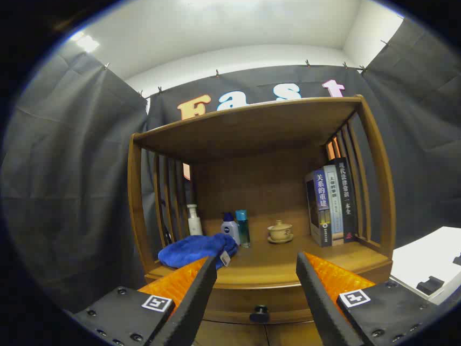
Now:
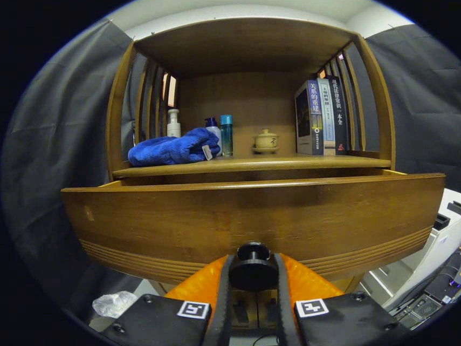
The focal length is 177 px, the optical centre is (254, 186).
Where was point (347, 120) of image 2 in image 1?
[354, 204]
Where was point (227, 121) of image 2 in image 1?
[243, 217]
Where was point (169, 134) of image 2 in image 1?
[191, 229]
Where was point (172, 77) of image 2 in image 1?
[185, 165]
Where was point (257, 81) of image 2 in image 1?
[267, 165]
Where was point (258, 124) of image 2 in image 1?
[272, 212]
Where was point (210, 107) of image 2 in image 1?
[225, 195]
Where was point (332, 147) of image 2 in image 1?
[340, 237]
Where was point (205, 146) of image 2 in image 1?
[223, 253]
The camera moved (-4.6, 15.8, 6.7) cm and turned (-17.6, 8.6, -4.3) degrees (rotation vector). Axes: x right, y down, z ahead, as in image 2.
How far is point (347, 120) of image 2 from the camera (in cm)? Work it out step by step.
Same point in image 1: (354, 204)
Lens distortion: too large to triangulate
Depth ~ 41.5 cm
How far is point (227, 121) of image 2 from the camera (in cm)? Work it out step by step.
Same point in image 1: (243, 217)
Lens distortion: too large to triangulate
Depth ~ 50.7 cm
